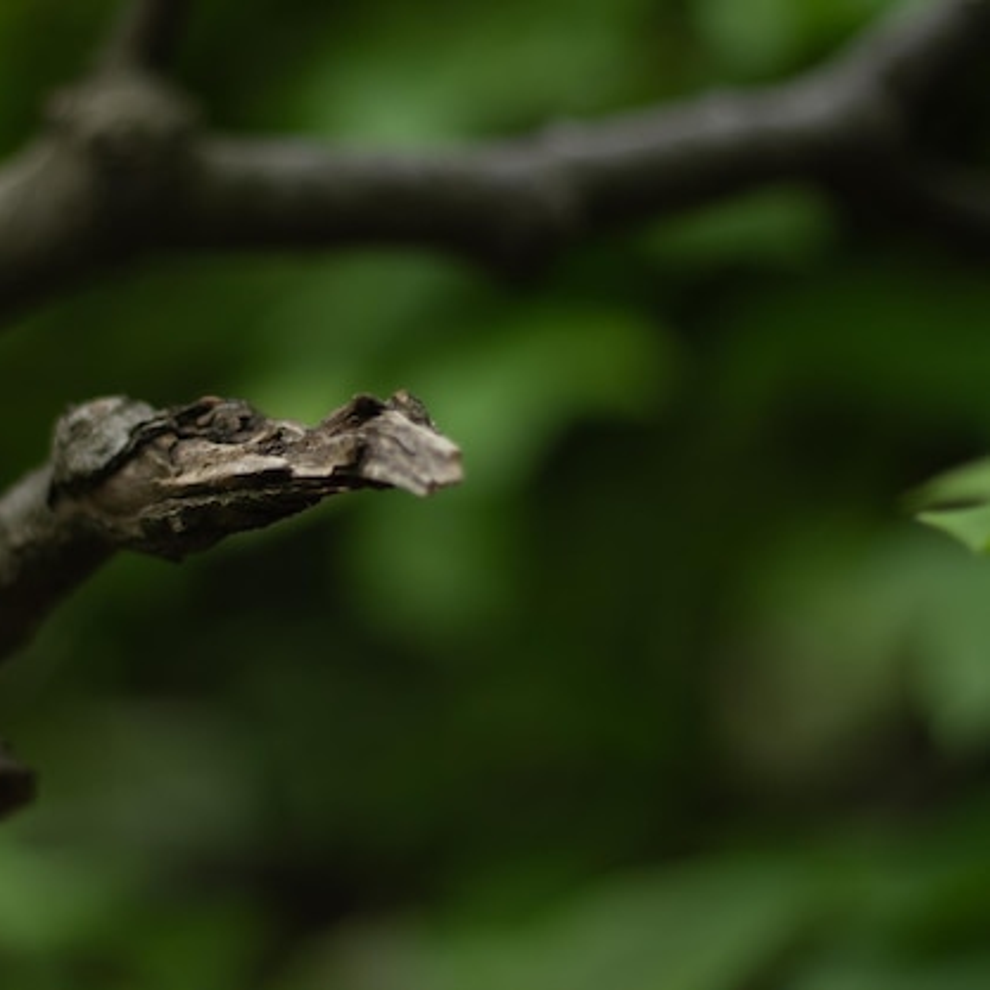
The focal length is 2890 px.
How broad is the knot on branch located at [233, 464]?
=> Approximately 1.9 cm.
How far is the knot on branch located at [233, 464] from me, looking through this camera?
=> Approximately 41.9 cm.
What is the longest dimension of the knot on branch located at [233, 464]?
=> Approximately 6.0 cm.
